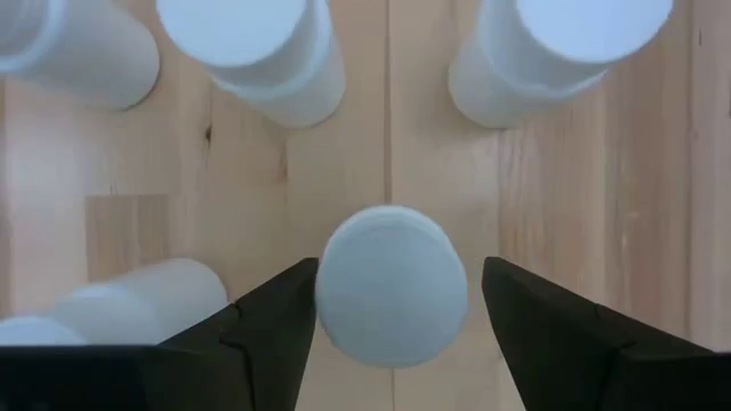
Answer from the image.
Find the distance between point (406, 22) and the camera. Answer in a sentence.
Point (406, 22) sits about 152 millimetres away.
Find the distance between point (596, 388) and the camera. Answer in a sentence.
Point (596, 388) sits about 61 millimetres away.
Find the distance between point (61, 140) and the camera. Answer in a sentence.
Point (61, 140) sits about 159 millimetres away.
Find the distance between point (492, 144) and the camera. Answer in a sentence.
Point (492, 144) sits about 152 millimetres away.
